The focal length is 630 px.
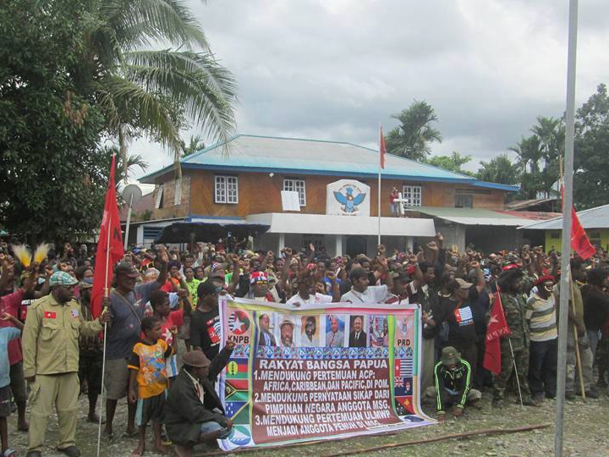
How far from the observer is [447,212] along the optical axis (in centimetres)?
3055

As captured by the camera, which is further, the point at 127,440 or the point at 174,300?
the point at 174,300

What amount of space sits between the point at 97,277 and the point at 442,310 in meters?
4.26

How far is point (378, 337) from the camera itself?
7303 millimetres

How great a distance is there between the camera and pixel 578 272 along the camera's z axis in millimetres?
9246

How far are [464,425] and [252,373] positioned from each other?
2569mm

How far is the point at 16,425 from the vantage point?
6718mm

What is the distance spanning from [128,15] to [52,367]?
34.4 ft

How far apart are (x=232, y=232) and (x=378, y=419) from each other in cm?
1847

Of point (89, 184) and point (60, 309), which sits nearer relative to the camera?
point (60, 309)

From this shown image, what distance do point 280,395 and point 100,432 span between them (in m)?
1.85

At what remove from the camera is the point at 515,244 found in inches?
1281

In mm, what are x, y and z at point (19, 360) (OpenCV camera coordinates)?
(-2956, 1376, 6384)

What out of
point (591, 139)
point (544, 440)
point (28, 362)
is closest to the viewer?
point (28, 362)

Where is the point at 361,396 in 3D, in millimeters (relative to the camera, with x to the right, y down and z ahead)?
(634, 1875, 7058)

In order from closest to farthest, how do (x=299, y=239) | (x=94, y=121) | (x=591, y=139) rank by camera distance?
(x=94, y=121) → (x=299, y=239) → (x=591, y=139)

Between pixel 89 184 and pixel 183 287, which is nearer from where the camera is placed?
pixel 183 287

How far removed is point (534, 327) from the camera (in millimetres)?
8448

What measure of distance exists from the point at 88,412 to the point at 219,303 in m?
2.21

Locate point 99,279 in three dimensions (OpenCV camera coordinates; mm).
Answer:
(-1945, 485, 5865)

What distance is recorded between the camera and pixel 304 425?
6583 millimetres

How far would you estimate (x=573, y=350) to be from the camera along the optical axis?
28.3 ft

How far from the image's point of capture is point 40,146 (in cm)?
1257
